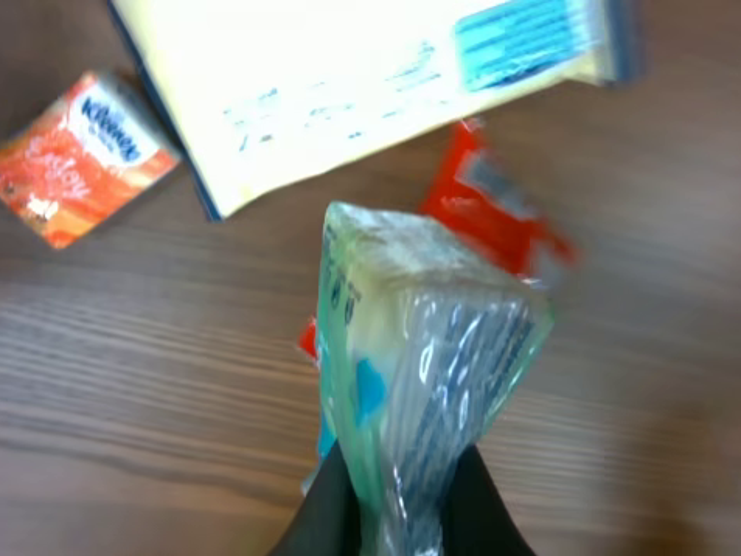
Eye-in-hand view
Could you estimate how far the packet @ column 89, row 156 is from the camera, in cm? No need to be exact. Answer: 23 centimetres.
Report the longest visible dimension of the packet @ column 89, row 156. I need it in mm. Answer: 78 millimetres.
